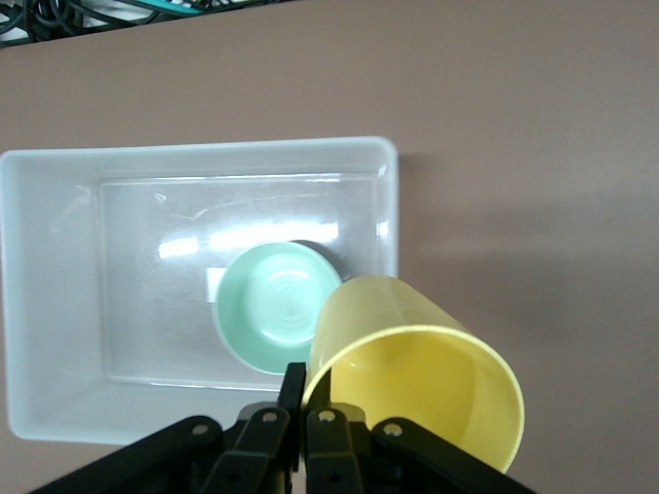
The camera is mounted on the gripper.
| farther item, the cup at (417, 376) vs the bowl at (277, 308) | The bowl. |
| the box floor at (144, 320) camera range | 416 millimetres. |
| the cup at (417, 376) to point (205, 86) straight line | 344 millimetres. |
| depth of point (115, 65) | 408 millimetres. |
